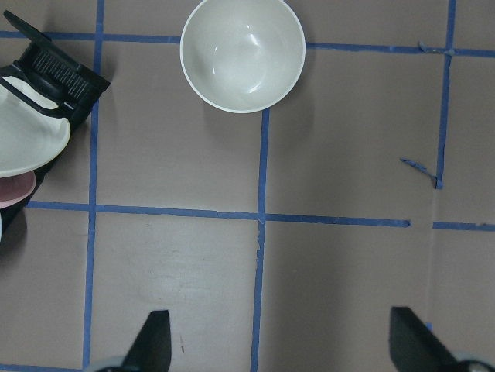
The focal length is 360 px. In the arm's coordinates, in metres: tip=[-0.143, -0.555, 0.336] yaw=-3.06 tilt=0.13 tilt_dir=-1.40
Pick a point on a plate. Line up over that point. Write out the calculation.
Plate: at (33, 137)
Going straight down, the gripper lands at: (264, 232)
Offset right in the image ≈ -0.293 m
Offset up in the image ≈ 0.133 m
Image right, in the arm's axes = (cos(yaw), sin(yaw)) = (cos(-3.06), sin(-3.06)) = (-0.997, -0.082)
Image up, in the arm's axes = (-sin(yaw), cos(yaw)) = (0.082, -0.997)
Move = offset right * image right + offset up * image up = -0.293 * (-0.997, -0.082) + 0.133 * (0.082, -0.997) = (0.303, -0.109) m
New position = tip + move = (-0.143, -0.555) + (0.303, -0.109) = (0.160, -0.664) m
Length of the move = sqrt(0.303^2 + (-0.109)^2) = 0.322 m
Already lined up (within 0.02 m)? 0.322 >= 0.02, so no
